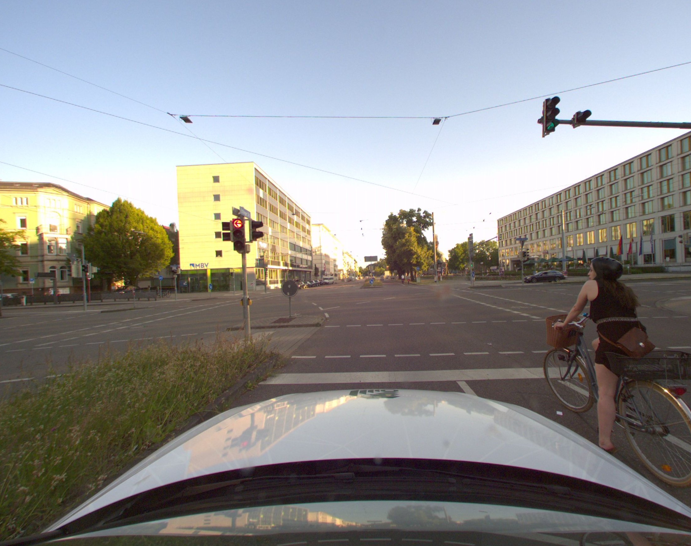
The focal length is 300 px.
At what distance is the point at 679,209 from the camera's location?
46962 millimetres

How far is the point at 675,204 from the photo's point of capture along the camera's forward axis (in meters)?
47.8

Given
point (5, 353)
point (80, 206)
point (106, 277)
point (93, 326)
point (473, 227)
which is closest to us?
point (5, 353)

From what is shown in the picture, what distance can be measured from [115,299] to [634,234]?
78.4 meters

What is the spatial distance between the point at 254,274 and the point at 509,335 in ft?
171

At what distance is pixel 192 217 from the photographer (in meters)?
56.3

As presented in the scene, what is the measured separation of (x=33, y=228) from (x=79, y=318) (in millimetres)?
43191

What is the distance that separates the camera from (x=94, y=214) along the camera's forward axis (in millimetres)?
55547

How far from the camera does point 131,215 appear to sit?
168 feet

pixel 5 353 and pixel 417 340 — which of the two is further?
pixel 5 353

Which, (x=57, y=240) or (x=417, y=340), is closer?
(x=417, y=340)

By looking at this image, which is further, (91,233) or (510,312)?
(91,233)

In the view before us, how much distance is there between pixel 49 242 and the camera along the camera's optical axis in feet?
157

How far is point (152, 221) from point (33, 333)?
4578cm

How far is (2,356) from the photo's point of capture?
889 centimetres

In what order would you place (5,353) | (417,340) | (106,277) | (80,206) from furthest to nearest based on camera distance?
(80,206), (106,277), (5,353), (417,340)

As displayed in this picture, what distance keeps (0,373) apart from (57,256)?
179 feet

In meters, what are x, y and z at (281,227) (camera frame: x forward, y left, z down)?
(71.45, 14.38, -10.45)

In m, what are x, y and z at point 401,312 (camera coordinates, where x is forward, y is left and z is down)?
(12.71, -2.46, 1.69)

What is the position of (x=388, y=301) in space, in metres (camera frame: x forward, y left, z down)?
(17.83, -2.69, 1.70)

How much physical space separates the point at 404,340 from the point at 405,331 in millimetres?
1225

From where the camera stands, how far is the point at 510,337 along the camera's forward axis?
7.13 metres

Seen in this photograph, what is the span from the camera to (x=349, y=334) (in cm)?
834
